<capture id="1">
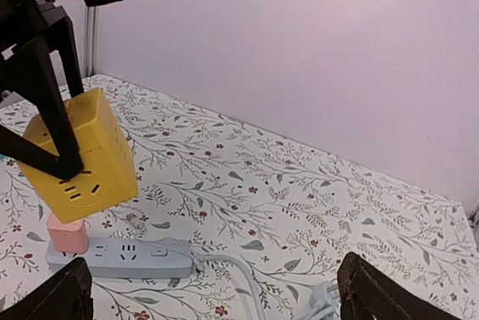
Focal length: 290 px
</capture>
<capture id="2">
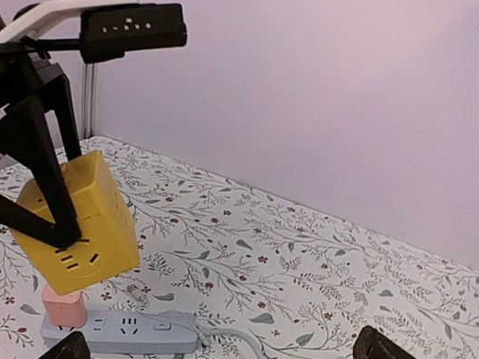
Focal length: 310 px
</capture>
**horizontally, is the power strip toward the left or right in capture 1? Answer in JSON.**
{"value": "left"}

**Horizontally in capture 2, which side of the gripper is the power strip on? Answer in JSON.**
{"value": "left"}

